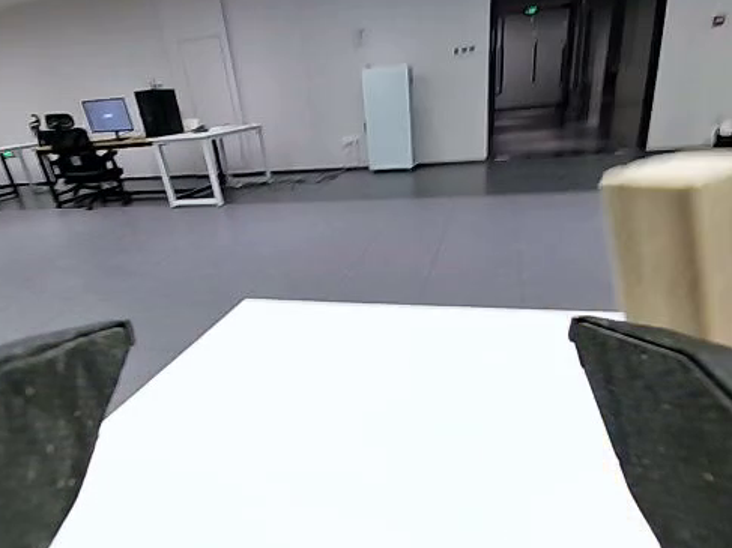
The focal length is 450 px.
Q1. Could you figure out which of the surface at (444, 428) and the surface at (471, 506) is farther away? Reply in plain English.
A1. Of the surface at (444, 428) and the surface at (471, 506), the camera is farther from the surface at (444, 428).

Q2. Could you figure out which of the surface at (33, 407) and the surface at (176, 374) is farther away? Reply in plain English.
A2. Of the surface at (33, 407) and the surface at (176, 374), the camera is farther from the surface at (176, 374).

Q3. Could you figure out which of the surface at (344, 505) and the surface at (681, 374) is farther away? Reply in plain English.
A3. Of the surface at (344, 505) and the surface at (681, 374), the camera is farther from the surface at (344, 505).

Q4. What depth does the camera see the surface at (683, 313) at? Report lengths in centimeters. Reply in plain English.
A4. The image puts the surface at (683, 313) at a depth of 10.4 cm.

